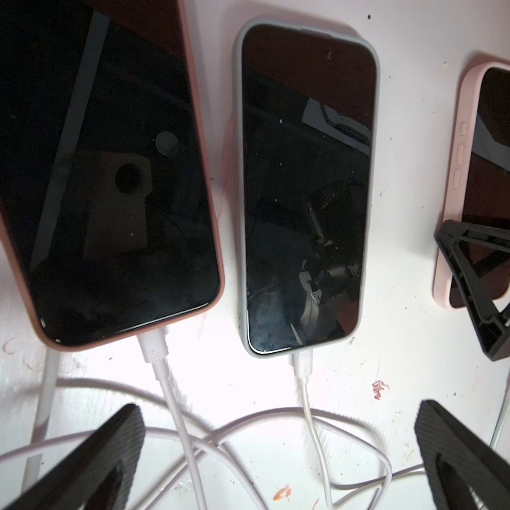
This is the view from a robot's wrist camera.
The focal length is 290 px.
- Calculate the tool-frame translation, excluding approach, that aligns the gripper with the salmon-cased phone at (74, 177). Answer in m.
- The gripper should go 0.074 meters left and 0.064 meters up.
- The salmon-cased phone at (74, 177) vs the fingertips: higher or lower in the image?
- The salmon-cased phone at (74, 177) is higher in the image.
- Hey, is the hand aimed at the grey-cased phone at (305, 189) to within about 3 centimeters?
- No.
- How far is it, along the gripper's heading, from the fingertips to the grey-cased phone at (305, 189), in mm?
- Estimated 83 millimeters.
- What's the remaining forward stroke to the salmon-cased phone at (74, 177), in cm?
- Roughly 4.1 centimeters.
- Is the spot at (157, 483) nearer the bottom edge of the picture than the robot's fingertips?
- Yes.
